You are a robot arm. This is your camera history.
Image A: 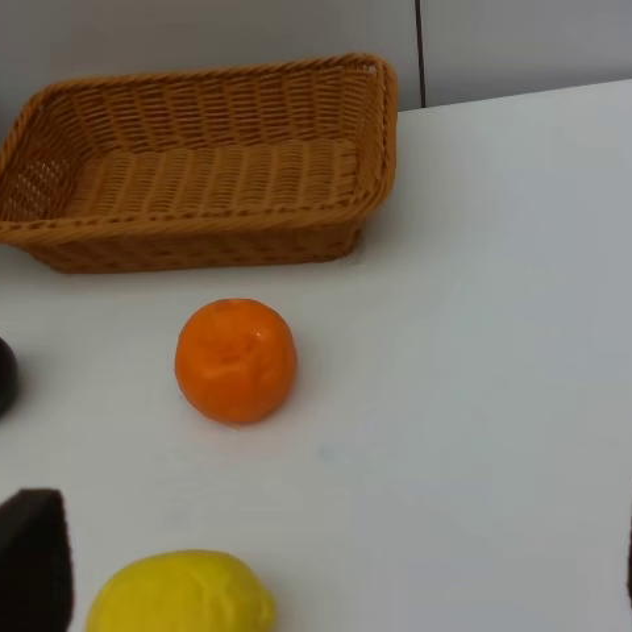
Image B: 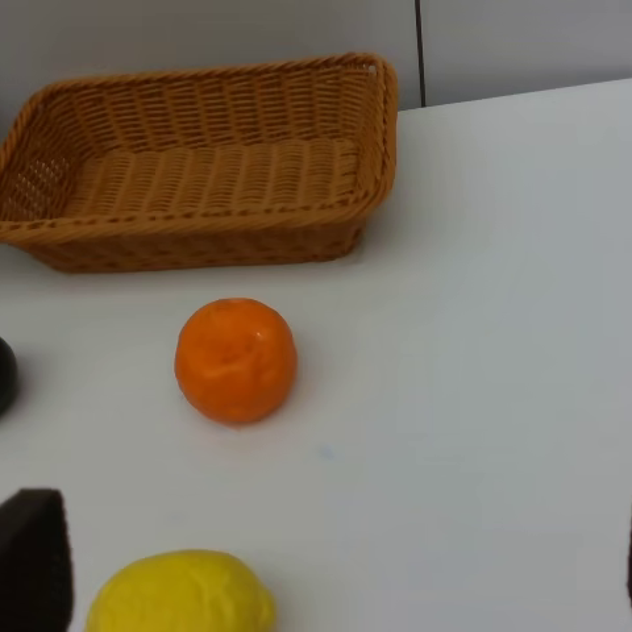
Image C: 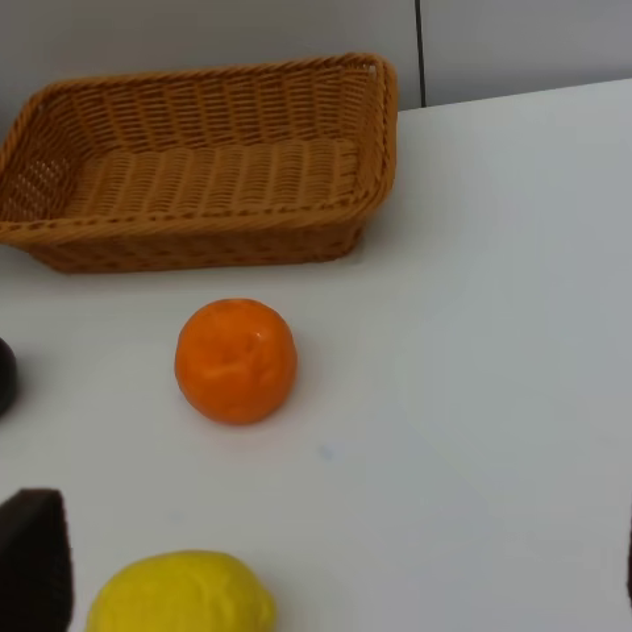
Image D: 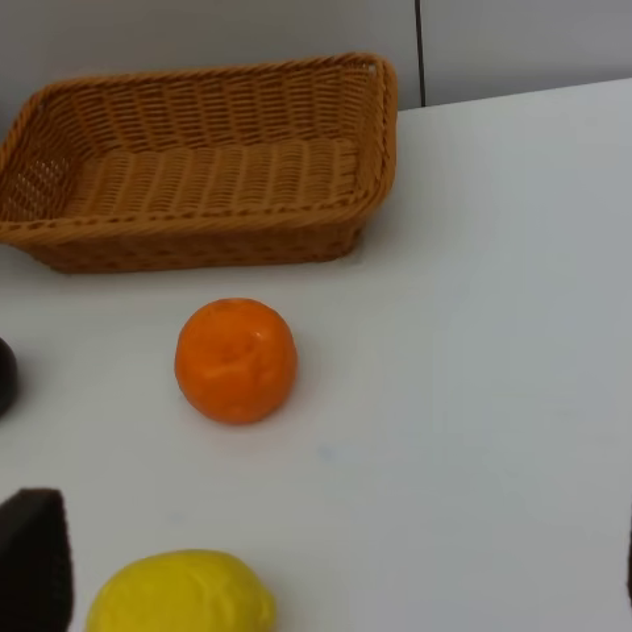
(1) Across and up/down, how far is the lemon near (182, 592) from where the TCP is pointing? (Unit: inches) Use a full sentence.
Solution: You point straight at the lemon near (182, 592) after moving 2.3 in left and 6.6 in down.
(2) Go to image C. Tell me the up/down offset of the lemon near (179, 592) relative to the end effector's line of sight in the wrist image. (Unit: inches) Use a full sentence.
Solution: The gripper-frame vertical offset from the gripper line to the lemon near (179, 592) comes out to 6.6 in down.
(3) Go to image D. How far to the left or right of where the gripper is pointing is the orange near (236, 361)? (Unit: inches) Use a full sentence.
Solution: The lateral offset of the orange near (236, 361) from the gripper fingertips is 1.7 in left.
